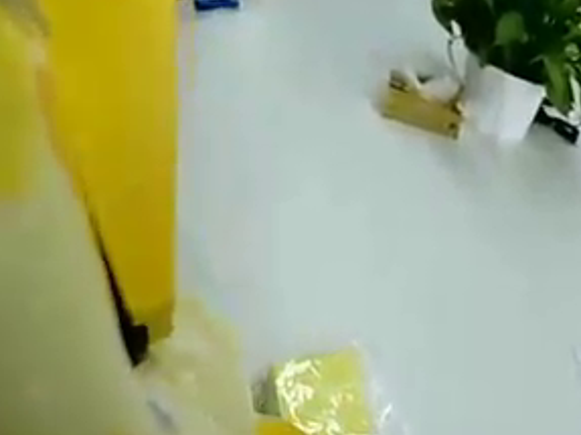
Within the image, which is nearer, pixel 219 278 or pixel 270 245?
pixel 219 278

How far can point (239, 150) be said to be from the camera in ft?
1.95

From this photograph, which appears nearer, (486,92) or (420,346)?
(420,346)

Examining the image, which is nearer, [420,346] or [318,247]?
[420,346]

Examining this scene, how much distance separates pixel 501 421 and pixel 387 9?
1164 mm

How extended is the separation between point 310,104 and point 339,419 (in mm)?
526

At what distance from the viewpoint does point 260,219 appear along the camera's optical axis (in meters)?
0.50

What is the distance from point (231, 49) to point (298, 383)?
0.74 meters

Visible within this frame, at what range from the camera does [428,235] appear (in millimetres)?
507

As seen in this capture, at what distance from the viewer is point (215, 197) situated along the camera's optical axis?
522 mm

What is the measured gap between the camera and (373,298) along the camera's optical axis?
0.44 meters

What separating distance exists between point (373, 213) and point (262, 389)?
0.26m

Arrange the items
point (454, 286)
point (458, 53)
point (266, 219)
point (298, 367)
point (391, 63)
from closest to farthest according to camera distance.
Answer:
point (298, 367) → point (454, 286) → point (266, 219) → point (458, 53) → point (391, 63)

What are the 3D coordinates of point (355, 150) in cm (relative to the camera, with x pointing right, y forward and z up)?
(9.7, 61.6, 9.5)

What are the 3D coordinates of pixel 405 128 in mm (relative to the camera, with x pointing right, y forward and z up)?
(195, 675, 141)

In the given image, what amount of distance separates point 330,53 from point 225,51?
22.4 cm

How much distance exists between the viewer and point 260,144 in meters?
0.61

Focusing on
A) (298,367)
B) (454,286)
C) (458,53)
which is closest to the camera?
(298,367)

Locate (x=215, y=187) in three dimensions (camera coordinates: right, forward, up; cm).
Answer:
(-9.5, 53.6, 3.9)

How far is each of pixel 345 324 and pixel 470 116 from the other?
458 millimetres

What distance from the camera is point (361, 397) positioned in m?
0.32

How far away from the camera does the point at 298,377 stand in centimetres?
32.4

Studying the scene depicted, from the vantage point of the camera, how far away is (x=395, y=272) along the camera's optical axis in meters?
0.46
